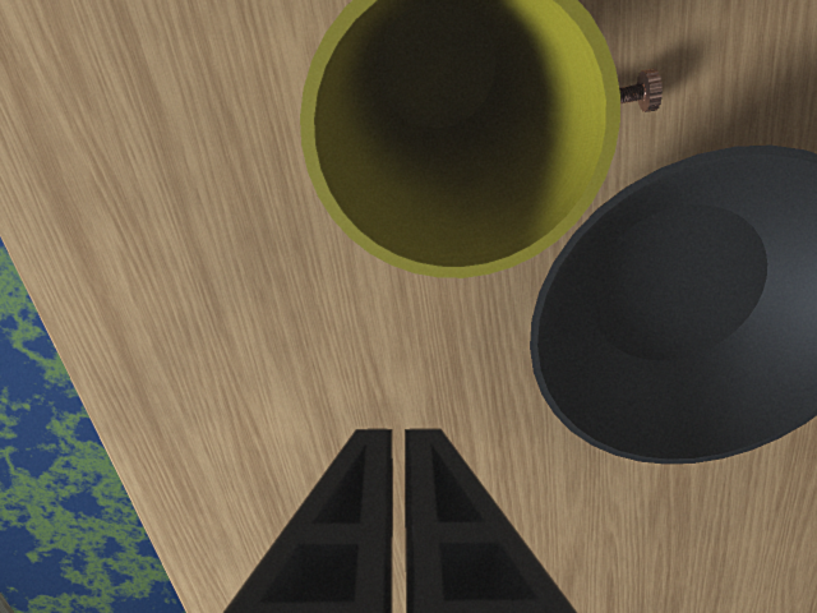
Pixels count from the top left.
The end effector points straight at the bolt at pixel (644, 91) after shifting 8.7 centimetres right and 1.7 centimetres up.
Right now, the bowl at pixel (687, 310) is 22.4 centimetres from the gripper tips.
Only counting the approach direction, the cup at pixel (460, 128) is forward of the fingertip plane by 16.6 centimetres.
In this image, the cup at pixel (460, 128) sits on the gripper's right.
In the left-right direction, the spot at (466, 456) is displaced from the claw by 3.3 centimetres right.
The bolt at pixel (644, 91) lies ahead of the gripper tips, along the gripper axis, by 16.6 centimetres.
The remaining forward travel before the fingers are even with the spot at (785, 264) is 16.7 centimetres.
